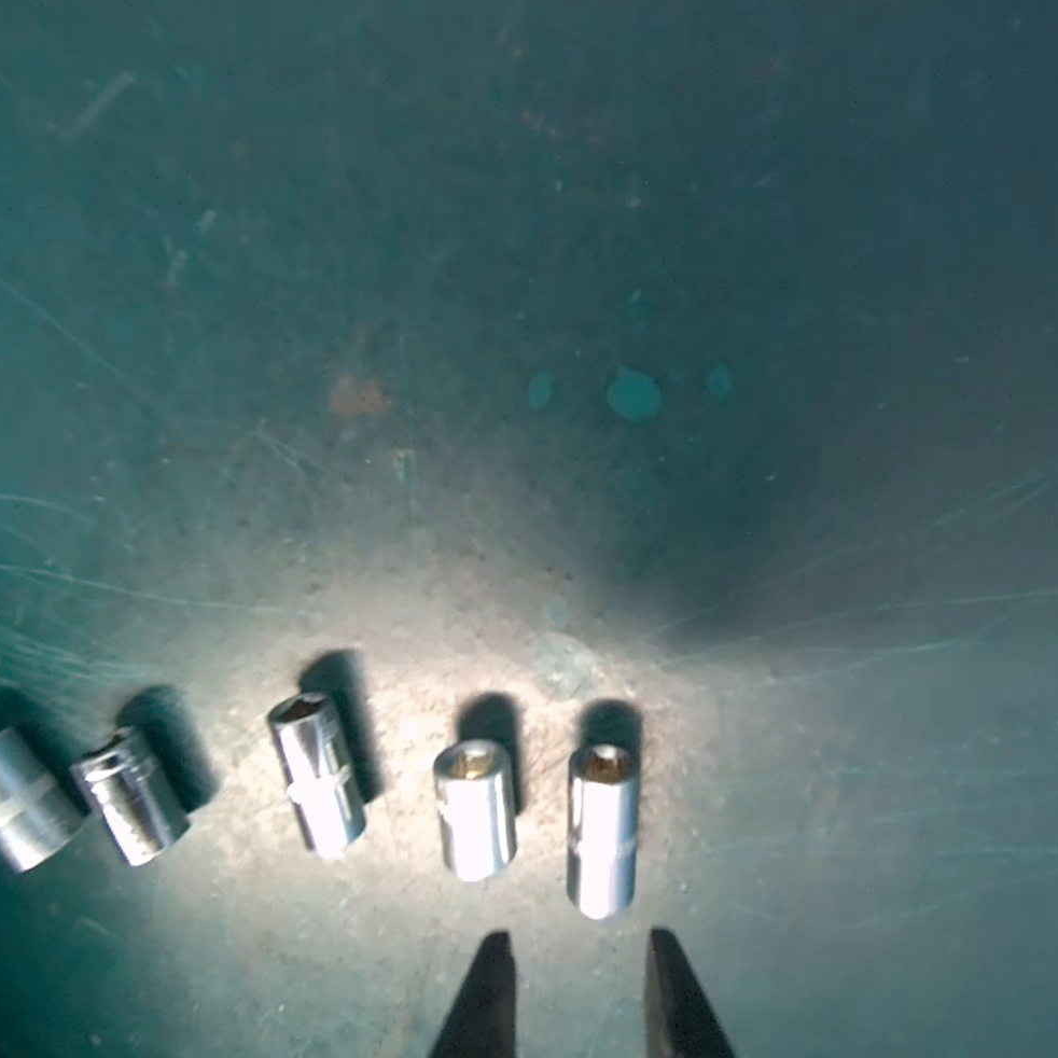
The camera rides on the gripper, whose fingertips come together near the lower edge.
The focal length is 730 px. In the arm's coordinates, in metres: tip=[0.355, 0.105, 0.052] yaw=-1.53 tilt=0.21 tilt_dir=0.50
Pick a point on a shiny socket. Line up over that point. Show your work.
Shiny socket: pixel (316, 755)
Spot straight below the gripper: (580, 850)
Error right in the image ≈ -0.047 m
Error up in the image ≈ 0.014 m
Image right, in the arm's axes = (cos(yaw), sin(yaw)) = (cos(-1.53), sin(-1.53)) = (0.041, -0.999)
Image up, in the arm's axes = (-sin(yaw), cos(yaw)) = (0.999, 0.041)
Move = error right · image right + error up · image up = -0.047 · (0.041, -0.999) + 0.014 · (0.999, 0.041) = (0.012, 0.048) m
Goal = tip + move = (0.355, 0.105) + (0.012, 0.048) = (0.367, 0.153) m
Length of the move = √(0.012² + 0.048²) = 0.049 m
Already lined up (within 0.02 m)? 0.049 ≥ 0.02, so no
